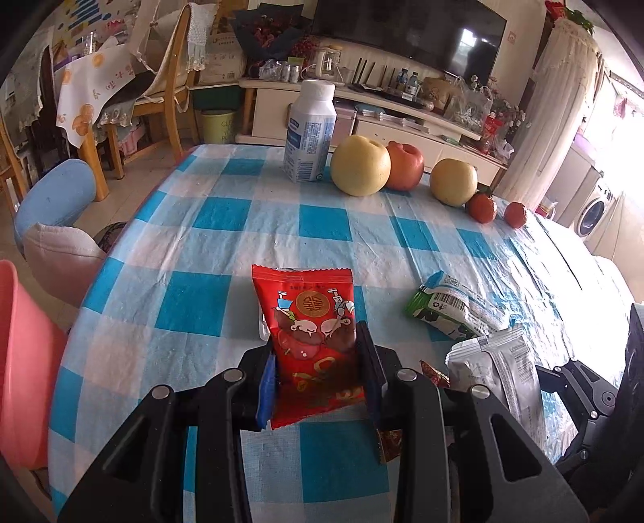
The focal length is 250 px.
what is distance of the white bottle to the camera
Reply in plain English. Close to 26.1cm.
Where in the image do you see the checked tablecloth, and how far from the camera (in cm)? (193, 302), 17.3cm
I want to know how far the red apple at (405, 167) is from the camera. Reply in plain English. Estimated at 31.2cm.
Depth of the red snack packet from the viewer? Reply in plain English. Estimated at 11.1cm.
